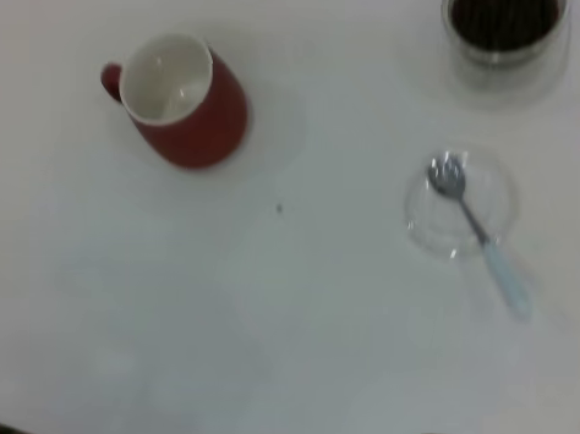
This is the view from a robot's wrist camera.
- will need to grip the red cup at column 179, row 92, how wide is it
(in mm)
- Approximately 109 mm.
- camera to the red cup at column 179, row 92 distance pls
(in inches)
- About 24 in.
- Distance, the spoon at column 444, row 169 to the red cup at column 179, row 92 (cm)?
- My estimate is 23 cm.
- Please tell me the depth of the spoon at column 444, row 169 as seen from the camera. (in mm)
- 591 mm or so.
